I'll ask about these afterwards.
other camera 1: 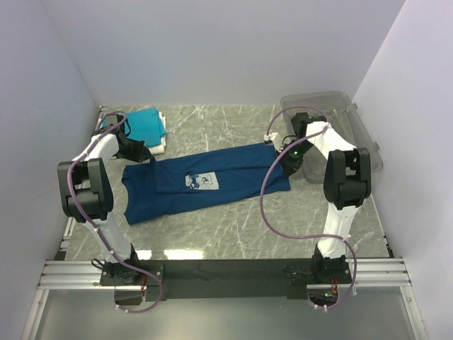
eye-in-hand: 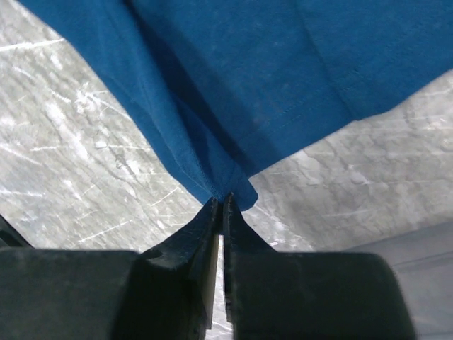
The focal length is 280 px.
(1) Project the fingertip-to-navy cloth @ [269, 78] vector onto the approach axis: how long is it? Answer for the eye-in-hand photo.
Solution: around 5.3 centimetres
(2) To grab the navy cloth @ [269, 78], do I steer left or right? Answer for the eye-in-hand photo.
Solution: right
